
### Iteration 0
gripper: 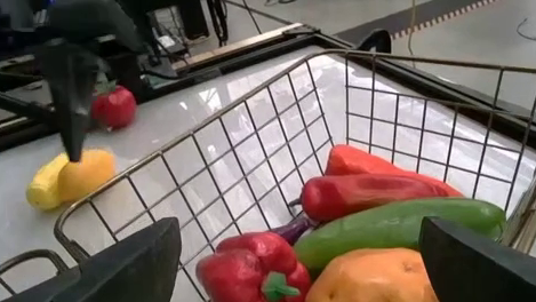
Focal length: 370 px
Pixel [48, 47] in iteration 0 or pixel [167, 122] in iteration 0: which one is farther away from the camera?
Pixel [167, 122] in iteration 0.
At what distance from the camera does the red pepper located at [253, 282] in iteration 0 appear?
About 24.3 cm.

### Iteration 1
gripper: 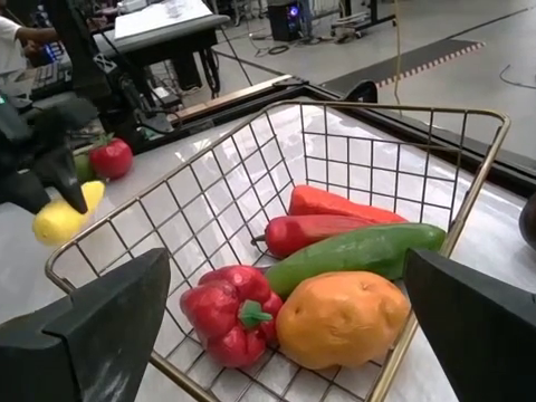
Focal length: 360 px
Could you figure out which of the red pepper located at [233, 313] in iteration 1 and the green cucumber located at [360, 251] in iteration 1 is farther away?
The green cucumber.

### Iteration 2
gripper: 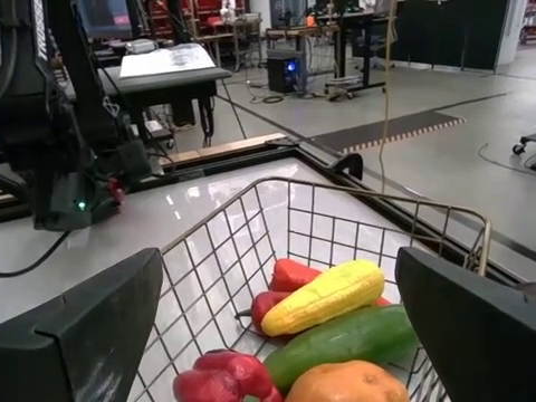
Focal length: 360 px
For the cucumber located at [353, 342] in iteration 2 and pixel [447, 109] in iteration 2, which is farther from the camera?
Pixel [447, 109] in iteration 2.
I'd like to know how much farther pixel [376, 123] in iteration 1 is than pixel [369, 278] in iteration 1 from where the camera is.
About 29.8 cm.

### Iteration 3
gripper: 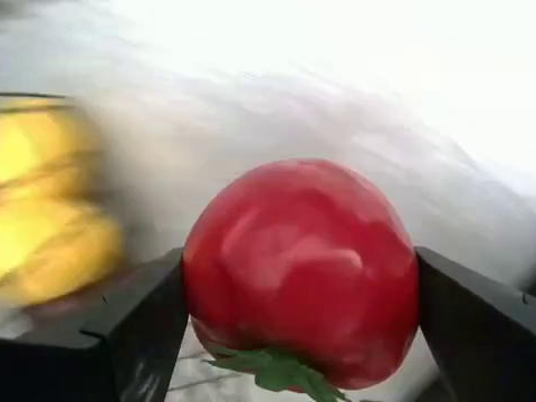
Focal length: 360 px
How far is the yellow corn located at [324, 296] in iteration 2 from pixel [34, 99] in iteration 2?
About 34.6 cm.
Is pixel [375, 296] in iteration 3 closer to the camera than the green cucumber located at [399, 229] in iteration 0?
Yes.
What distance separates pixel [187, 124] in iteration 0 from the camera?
About 56.7 cm.
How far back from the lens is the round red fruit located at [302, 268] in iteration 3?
About 8.2 cm.
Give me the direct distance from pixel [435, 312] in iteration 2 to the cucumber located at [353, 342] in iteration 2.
About 22.9 cm.
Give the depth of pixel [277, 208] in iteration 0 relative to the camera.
About 37.3 cm.
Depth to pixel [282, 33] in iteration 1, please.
About 468.6 cm.
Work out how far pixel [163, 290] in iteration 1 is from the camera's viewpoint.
About 9.9 cm.
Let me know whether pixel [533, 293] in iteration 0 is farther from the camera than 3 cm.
Yes.
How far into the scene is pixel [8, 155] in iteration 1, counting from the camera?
About 35.6 cm.
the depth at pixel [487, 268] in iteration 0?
About 7.7 cm.
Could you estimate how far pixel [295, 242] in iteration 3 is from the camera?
About 8.3 cm.
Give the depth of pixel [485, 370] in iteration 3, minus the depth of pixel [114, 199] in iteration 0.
-36.6 cm.
